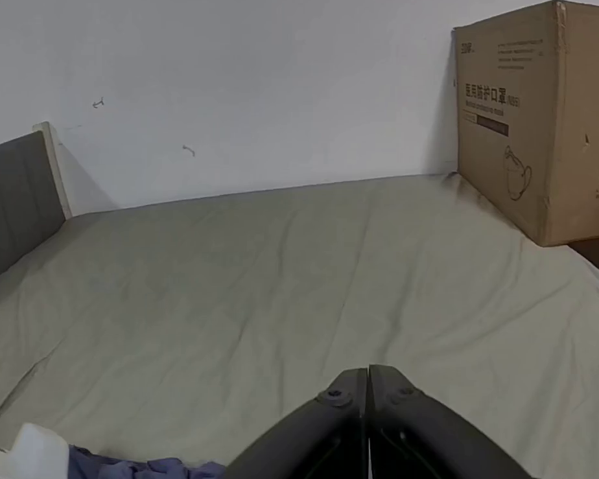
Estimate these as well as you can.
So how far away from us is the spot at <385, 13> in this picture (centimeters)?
Depth: 98.8 centimeters.
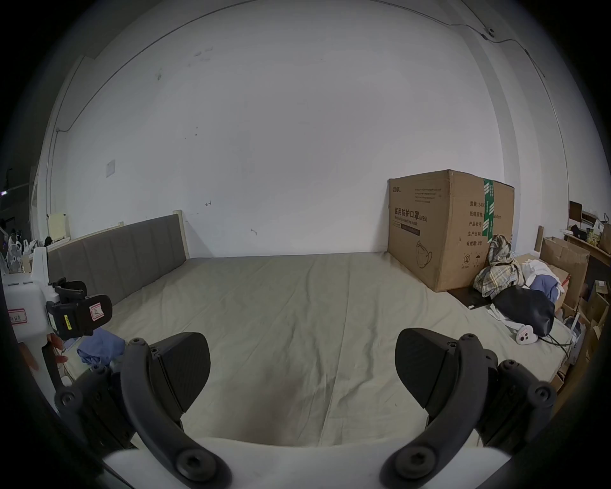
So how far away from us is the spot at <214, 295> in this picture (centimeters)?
Depth: 68.9 centimeters.
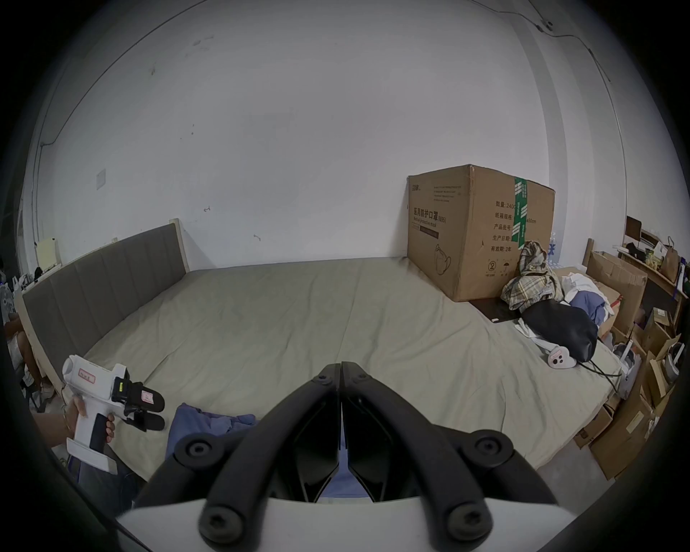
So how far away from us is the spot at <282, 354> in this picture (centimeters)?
Depth: 48.0 centimeters.
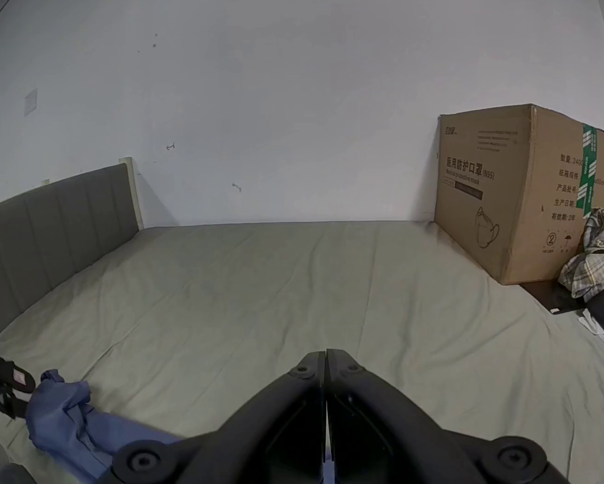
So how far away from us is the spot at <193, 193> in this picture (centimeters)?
Depth: 120.1 centimeters.
